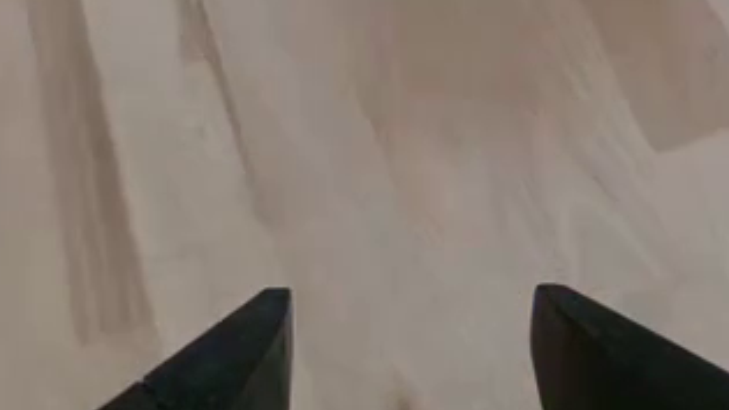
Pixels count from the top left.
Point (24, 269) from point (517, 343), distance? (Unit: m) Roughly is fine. roughly 0.17 m
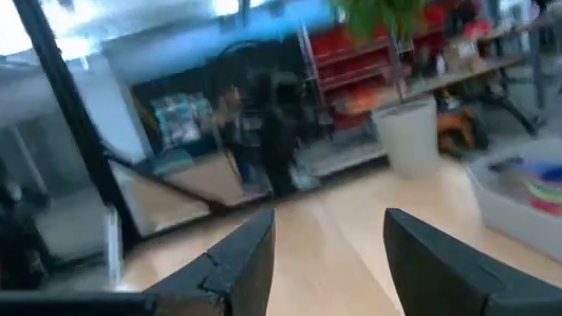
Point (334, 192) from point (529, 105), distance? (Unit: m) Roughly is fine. roughly 3.66 m
